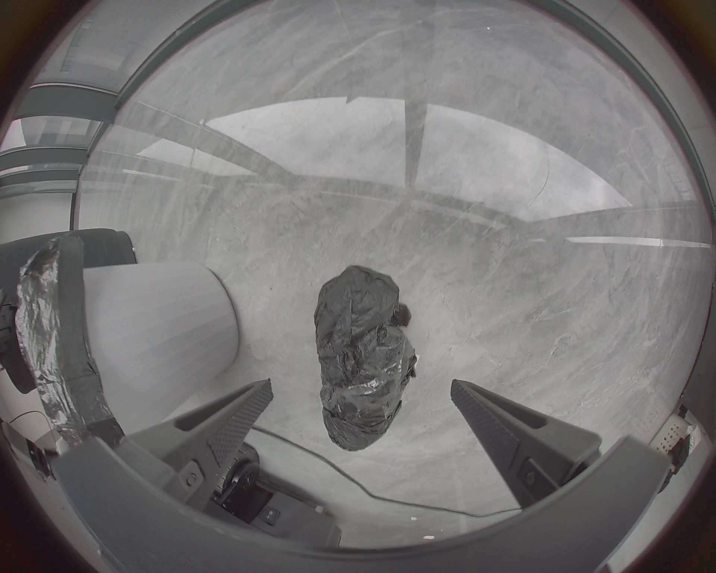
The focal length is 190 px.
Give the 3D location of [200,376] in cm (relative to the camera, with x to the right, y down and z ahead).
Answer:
(-18.7, 10.7, 17.9)

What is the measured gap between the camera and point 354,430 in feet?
0.451

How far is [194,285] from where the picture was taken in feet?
0.615

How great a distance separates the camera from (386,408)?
138 millimetres

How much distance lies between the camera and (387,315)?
0.135m

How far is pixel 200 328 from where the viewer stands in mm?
179

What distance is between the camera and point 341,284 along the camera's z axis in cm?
13.9

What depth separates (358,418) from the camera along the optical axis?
0.443 ft

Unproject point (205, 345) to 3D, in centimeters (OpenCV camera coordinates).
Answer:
(-17.6, 6.7, 18.3)

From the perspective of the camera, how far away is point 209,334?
0.191 meters

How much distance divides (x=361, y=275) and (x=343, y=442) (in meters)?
0.144

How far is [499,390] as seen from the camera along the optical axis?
0.583 feet

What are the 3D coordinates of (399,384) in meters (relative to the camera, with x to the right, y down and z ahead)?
(0.034, 0.077, 0.141)
